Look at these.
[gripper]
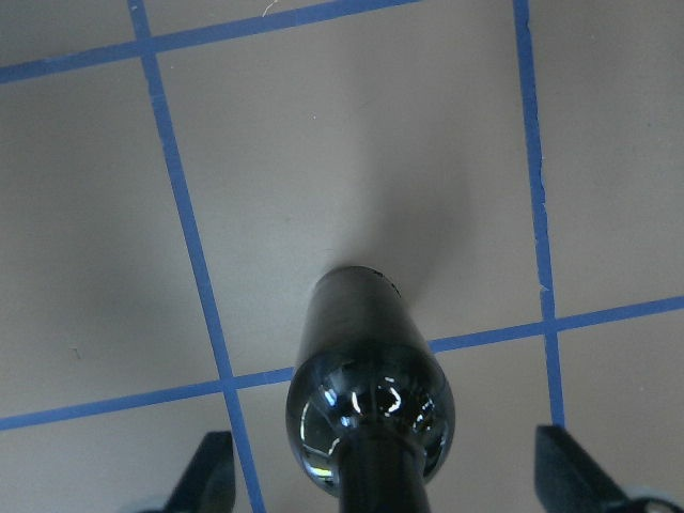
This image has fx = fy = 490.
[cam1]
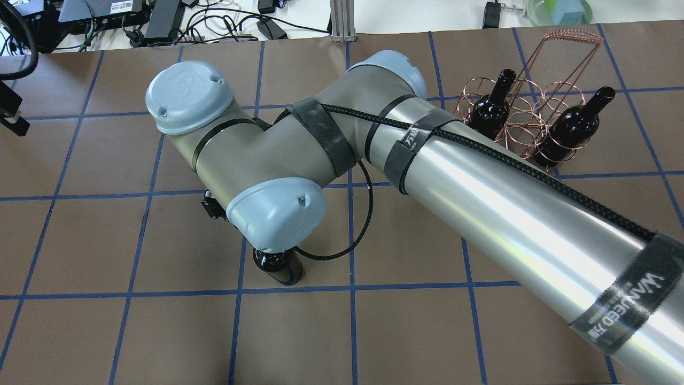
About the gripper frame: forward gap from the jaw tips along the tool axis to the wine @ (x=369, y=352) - 4.6 centimetres.
